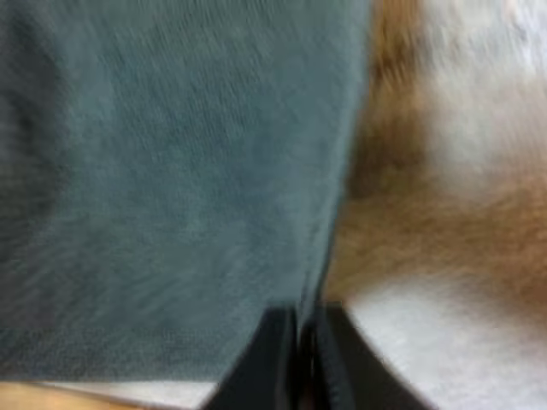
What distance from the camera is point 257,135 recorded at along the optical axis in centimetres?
15.9

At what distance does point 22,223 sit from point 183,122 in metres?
0.074

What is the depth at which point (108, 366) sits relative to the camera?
188mm

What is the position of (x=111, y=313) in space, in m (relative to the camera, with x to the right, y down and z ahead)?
(-0.059, 0.035, 0.185)

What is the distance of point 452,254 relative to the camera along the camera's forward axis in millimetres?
185

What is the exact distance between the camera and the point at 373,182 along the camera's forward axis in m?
0.194

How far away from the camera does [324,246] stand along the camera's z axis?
0.512ft

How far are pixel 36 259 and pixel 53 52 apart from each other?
0.240 ft

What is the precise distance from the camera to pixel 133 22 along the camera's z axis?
163 mm

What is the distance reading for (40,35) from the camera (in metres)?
0.173

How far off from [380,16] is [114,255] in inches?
4.91

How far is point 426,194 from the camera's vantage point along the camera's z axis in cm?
18.6

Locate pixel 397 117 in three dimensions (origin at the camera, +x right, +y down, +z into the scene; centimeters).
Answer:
(4.2, -3.4, 18.6)

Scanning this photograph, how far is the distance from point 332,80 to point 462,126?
0.056m

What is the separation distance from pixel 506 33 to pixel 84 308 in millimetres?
170

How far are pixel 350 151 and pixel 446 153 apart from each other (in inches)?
1.93

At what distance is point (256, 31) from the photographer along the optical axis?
15.1 centimetres

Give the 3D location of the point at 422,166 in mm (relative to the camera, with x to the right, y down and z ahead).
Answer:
(51, -16, 185)
